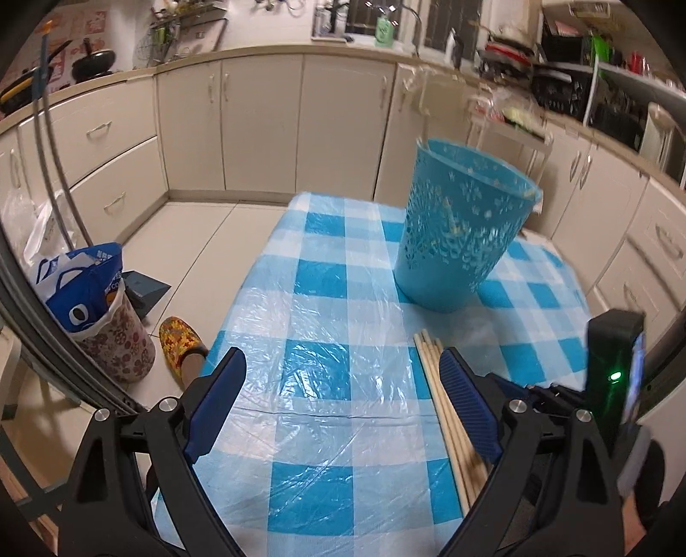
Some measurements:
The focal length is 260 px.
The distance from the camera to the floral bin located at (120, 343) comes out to 18.0 inches.
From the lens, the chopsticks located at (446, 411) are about 7.6 inches away.
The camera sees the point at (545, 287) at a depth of 13.5 inches.
